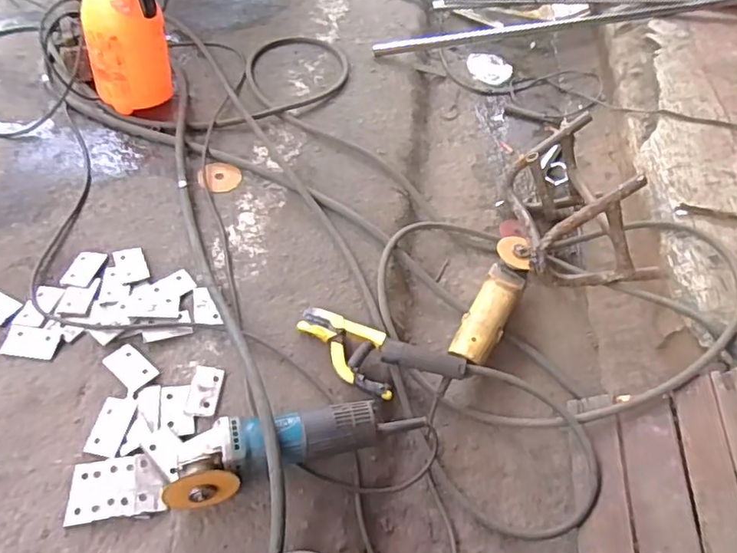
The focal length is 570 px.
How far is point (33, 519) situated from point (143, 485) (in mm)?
121

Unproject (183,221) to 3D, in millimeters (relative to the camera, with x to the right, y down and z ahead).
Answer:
(-305, -92, 949)

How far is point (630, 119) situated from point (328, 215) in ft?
2.31

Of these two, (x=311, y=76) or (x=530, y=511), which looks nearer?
(x=530, y=511)

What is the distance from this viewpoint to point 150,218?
3.142 ft

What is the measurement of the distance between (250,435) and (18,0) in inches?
48.13

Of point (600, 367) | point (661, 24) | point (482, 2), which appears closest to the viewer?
point (600, 367)

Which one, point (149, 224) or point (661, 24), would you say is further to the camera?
point (661, 24)

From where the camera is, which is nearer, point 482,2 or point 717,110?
point 717,110

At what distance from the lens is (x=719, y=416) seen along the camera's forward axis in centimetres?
71.9

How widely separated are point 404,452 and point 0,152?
2.838 ft

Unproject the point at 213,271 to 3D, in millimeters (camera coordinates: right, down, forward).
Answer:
(-240, -9, 893)

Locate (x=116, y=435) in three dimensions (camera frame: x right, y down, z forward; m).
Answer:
(-0.311, 0.196, 0.721)

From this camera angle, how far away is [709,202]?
0.98 meters

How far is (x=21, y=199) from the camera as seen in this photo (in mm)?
959

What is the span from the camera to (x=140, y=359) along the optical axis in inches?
31.24

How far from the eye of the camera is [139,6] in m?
0.96

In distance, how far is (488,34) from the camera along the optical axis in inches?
59.60

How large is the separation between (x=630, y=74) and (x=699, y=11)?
36.2 centimetres

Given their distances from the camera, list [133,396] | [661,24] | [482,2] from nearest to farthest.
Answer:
[133,396] < [661,24] < [482,2]

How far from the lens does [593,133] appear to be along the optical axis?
1290 mm

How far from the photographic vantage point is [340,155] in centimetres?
111.7

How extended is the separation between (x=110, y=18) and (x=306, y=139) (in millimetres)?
390
